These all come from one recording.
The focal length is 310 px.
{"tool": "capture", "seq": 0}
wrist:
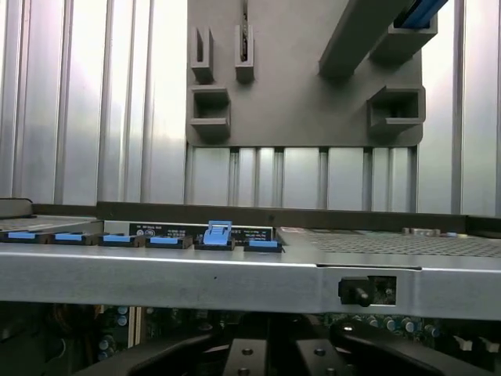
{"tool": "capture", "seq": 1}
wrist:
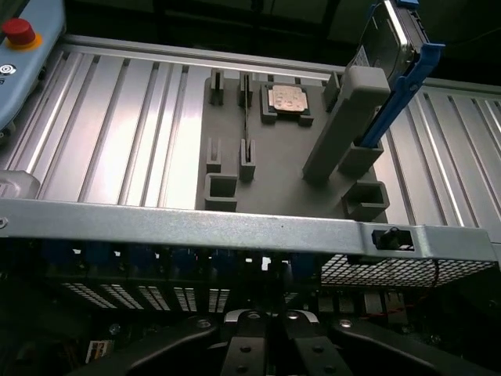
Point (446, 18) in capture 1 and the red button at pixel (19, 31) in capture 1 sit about 59.1 inches from each other.
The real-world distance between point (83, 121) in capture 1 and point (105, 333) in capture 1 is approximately 10.1 inches.
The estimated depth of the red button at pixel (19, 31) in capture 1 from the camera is 14.3 inches.
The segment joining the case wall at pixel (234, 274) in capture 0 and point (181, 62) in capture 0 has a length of 9.6 inches.
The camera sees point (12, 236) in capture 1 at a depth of 4.8 inches.
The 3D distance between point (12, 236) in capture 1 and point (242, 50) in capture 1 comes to 60.8 inches.
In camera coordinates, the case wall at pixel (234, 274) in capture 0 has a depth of 4.2 inches.
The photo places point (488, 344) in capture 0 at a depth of 9.2 inches.
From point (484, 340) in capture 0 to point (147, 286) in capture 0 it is 10.6 inches.
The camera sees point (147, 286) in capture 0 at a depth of 4.2 inches.
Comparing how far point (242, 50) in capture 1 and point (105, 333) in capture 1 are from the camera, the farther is point (242, 50) in capture 1.
